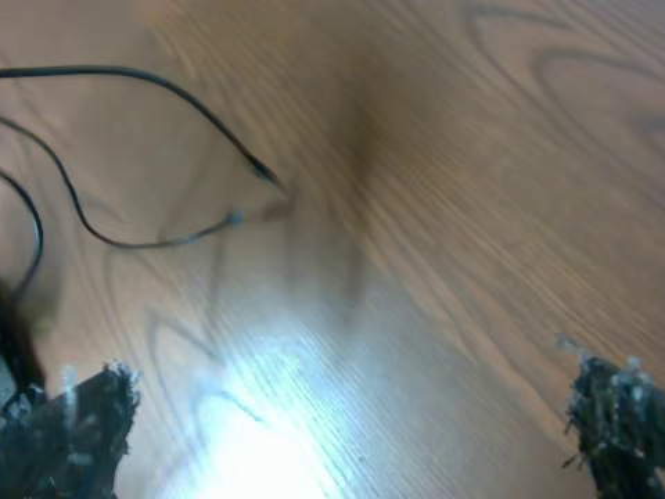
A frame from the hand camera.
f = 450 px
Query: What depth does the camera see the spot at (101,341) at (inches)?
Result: About 20.4in.
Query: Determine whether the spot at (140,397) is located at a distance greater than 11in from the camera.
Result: Yes.
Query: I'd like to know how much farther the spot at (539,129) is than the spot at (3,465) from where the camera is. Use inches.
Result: About 13.4in.
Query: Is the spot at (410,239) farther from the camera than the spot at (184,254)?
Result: No.
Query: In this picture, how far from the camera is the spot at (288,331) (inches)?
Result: About 17.4in.
